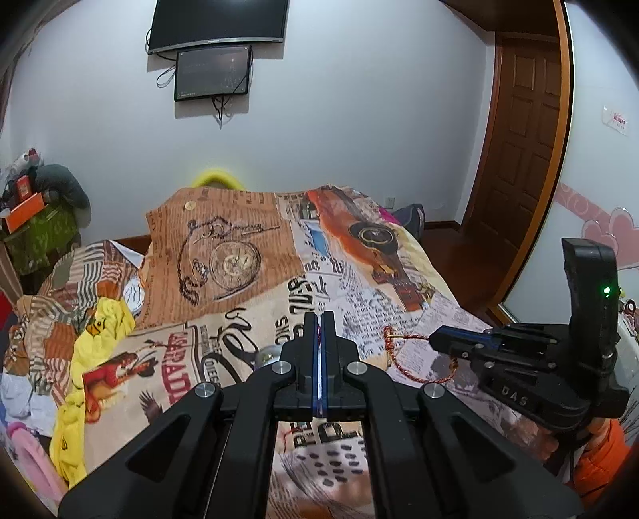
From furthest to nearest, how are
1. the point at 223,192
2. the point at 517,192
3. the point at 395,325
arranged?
the point at 517,192 > the point at 223,192 > the point at 395,325

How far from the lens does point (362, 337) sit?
13.93 inches

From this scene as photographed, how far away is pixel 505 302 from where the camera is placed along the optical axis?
43.66 inches

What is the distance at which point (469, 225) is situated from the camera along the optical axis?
1.94 m

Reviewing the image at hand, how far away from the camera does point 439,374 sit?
11.34 inches

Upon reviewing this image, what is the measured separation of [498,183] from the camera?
1558 millimetres

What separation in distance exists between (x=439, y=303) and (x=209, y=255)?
0.52 meters

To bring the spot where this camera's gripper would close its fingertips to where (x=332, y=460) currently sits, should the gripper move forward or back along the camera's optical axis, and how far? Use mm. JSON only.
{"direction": "forward", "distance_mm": 55}

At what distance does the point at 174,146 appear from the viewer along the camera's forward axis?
108.3 centimetres

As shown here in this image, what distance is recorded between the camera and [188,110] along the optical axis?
1005 millimetres

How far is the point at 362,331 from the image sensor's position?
0.36 metres

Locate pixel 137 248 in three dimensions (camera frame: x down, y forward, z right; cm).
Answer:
(-3.2, 74.1, -69.1)

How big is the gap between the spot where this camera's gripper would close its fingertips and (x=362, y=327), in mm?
257

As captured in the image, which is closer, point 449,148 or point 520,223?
point 520,223

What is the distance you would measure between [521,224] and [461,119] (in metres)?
0.97

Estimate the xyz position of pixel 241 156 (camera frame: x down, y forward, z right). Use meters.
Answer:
(-0.571, 1.267, -0.452)

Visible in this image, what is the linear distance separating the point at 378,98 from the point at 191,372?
1.64 m

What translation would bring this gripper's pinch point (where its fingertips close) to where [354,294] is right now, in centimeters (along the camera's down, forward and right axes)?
(3.1, 29.3, 6.0)

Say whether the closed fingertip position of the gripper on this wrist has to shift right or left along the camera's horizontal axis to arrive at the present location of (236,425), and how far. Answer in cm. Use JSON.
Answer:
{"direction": "left", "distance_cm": 2.2}

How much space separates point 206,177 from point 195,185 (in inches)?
3.04

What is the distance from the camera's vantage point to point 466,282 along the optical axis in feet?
4.91

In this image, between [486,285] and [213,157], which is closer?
[213,157]

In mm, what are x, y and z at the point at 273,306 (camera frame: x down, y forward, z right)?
(82, 398, -78)

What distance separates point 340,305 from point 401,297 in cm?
12.1

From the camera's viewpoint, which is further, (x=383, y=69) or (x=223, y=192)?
(x=383, y=69)

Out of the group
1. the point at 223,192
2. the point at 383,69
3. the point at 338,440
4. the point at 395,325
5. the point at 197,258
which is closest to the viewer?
the point at 338,440

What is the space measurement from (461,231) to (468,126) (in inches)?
38.71
